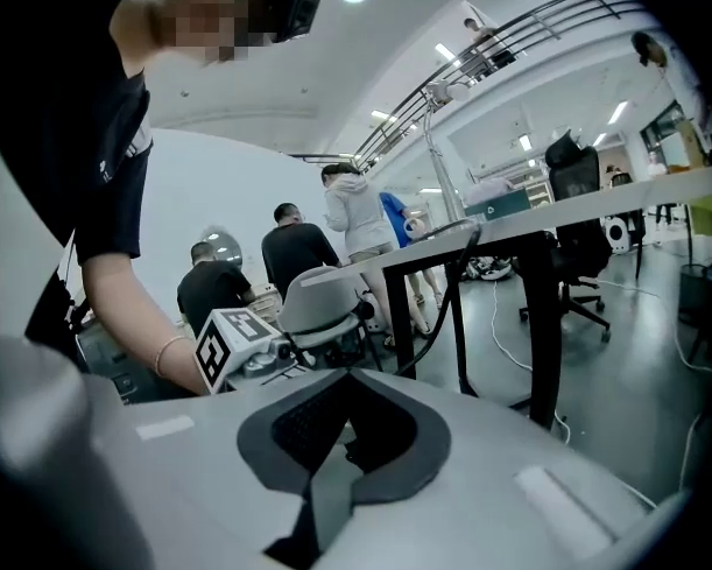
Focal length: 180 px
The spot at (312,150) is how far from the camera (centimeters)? I'd say 561.7cm.
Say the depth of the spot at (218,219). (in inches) I'd say 59.0in.
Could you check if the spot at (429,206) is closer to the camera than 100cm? yes
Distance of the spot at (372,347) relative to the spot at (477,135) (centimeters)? 387.8cm
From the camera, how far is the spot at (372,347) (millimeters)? Close to 1066mm.
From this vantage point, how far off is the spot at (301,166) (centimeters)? Approximately 211.4cm.
